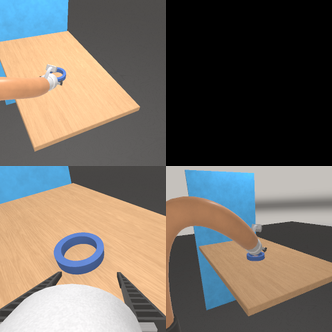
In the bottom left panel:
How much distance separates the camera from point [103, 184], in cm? 258.4 centimetres
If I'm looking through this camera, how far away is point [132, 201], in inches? 72.6 inches
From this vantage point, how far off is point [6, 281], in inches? 10.4 inches
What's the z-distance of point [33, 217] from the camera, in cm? 44.5 centimetres
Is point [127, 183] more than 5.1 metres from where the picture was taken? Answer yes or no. No
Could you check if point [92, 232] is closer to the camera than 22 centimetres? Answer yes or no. No
